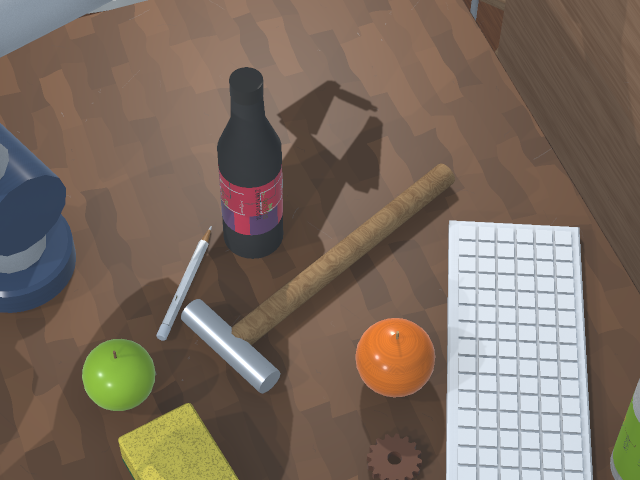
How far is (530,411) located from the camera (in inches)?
52.67

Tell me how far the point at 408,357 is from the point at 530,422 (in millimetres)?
128

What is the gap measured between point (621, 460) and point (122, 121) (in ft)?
2.074

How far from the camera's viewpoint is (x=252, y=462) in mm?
1323

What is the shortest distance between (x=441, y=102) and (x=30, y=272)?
478mm

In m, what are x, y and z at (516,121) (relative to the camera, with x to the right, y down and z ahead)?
(0.209, -0.126, 1.561)

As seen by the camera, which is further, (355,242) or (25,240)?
(355,242)

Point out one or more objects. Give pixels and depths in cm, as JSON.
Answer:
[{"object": "keyboard", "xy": [516, 354], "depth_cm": 137.6}, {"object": "gear", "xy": [398, 450], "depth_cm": 132.2}]

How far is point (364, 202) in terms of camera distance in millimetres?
1496

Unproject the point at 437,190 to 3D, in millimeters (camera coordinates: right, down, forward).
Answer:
(119, -50, 1483)

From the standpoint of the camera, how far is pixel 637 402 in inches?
47.97

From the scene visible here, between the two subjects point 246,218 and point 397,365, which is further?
point 246,218

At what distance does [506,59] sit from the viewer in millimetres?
1967

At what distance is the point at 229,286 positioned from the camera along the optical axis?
56.47 inches

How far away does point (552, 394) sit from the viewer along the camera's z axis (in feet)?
4.423

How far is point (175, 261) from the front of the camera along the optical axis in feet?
4.761

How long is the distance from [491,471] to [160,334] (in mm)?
337

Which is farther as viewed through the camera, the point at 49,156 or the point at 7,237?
the point at 49,156
